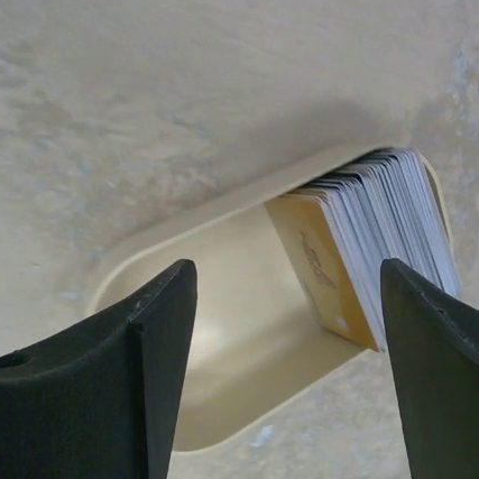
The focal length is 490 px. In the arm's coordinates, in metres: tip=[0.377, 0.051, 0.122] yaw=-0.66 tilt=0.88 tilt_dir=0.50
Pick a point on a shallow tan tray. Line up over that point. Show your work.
Shallow tan tray: pixel (233, 312)
Spot straight below the gripper: (207, 232)
Gap right in the image: about 0.021 m
Gap up in the image: about -0.048 m
Image right, in the arm's axes = (cos(yaw), sin(yaw)) = (cos(-0.66), sin(-0.66)) = (0.790, -0.613)
Image up, in the arm's axes = (-sin(yaw), cos(yaw)) = (0.613, 0.790)
Move = gap right * image right + gap up * image up = 0.021 * (0.790, -0.613) + (-0.048) * (0.613, 0.790) = (-0.013, -0.051) m
Target = tip + move = (0.377, 0.051) + (-0.013, -0.051) = (0.364, 0.000) m
Length of the move = sqrt((-0.013)^2 + (-0.051)^2) = 0.053 m
Lined up to begin with (within 0.02 m)? 0.053 >= 0.02, so no
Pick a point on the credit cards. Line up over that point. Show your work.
Credit cards: pixel (369, 242)
Spot straight below the gripper: (207, 232)
Gap right in the image: about 0.066 m
Gap up in the image: about -0.004 m
Image right, in the arm's axes = (cos(yaw), sin(yaw)) = (cos(-0.66), sin(-0.66)) = (0.790, -0.613)
Image up, in the arm's axes = (-sin(yaw), cos(yaw)) = (0.613, 0.790)
Move = gap right * image right + gap up * image up = 0.066 * (0.790, -0.613) + (-0.004) * (0.613, 0.790) = (0.050, -0.044) m
Target = tip + move = (0.377, 0.051) + (0.050, -0.044) = (0.427, 0.007) m
Length of the move = sqrt(0.050^2 + (-0.044)^2) = 0.067 m
Lined up to begin with (within 0.02 m)? 0.067 >= 0.02, so no
